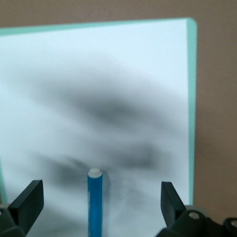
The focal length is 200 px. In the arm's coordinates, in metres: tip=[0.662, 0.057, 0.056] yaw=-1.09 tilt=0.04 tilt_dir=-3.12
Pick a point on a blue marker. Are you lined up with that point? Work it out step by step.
Blue marker: at (95, 203)
Where the gripper would land: (107, 160)
Error right in the picture ≈ -0.015 m
Error up in the picture ≈ -0.045 m
Picture right, in the arm's axes = (cos(yaw), sin(yaw)) = (cos(-1.09), sin(-1.09)) = (0.462, -0.887)
Picture up, in the arm's axes = (-sin(yaw), cos(yaw)) = (0.887, 0.462)
Move = error right · picture right + error up · picture up = -0.015 · (0.462, -0.887) + (-0.045) · (0.887, 0.462) = (-0.047, -0.007) m
Target = tip + move = (0.662, 0.057) + (-0.047, -0.007) = (0.615, 0.050) m
Distance to move = √((-0.047)² + (-0.007)²) = 0.048 m
Lined up (within 0.02 m)? 0.048 ≥ 0.02, so no
